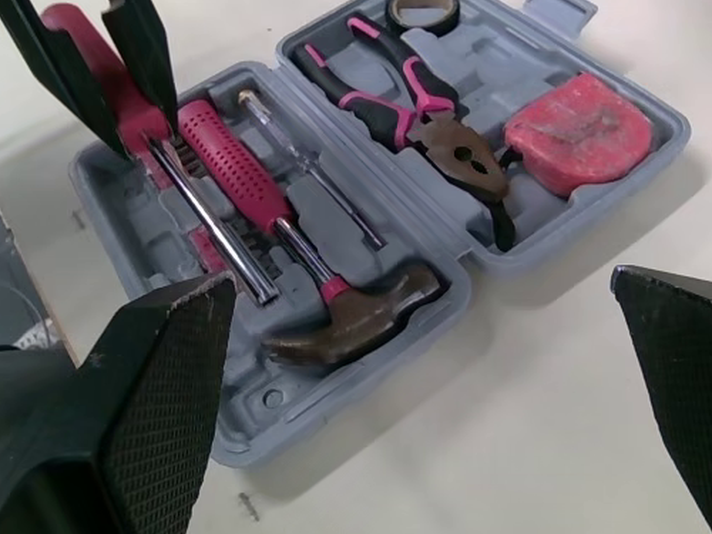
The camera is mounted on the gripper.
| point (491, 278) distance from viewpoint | 24.0 centimetres |
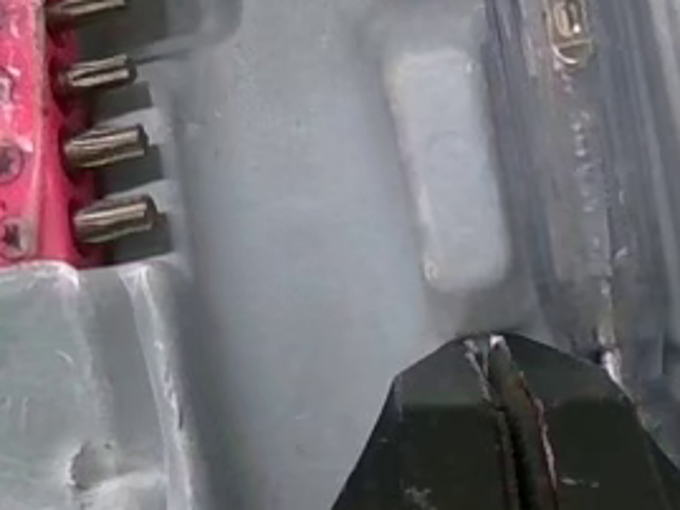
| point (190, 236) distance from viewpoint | 11.1 centimetres |
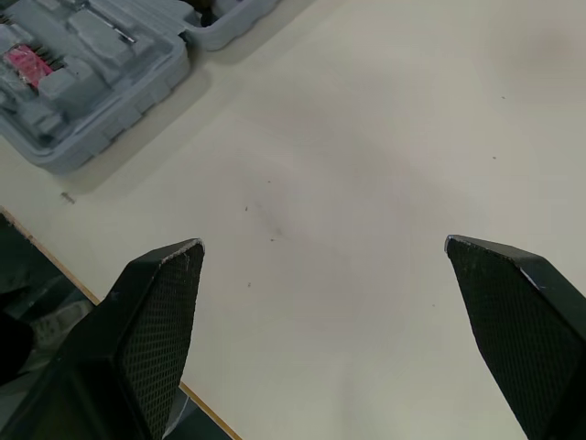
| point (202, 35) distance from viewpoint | 23.6 centimetres |
